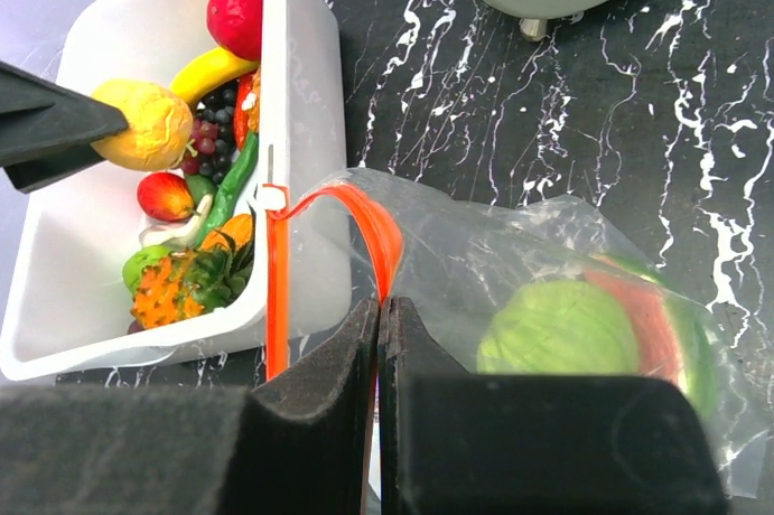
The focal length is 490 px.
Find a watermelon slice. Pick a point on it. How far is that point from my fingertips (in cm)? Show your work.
Where the fingertips would meet: pixel (381, 307), depth ~ 14.9 cm
Watermelon slice: pixel (675, 357), depth ~ 31.3 cm
Ahead = object depth - fingertip depth = 31.3 - 14.9 = 16.4 cm
Right of the fingertips ~ 18.2 cm
Down from the fingertips ~ 5.2 cm
Straight-line distance = sqrt(ahead**2 + right**2 + down**2) = sqrt(16.4**2 + 18.2**2 + 5.2**2) = 25.0 cm
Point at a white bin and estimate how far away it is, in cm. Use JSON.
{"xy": [139, 34], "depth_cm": 56.3}
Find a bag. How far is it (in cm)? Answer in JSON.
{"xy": [497, 297], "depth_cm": 37.7}
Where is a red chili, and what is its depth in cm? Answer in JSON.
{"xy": [244, 86], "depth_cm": 56.0}
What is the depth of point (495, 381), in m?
0.034
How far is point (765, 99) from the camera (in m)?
0.338
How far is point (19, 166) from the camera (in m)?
0.301
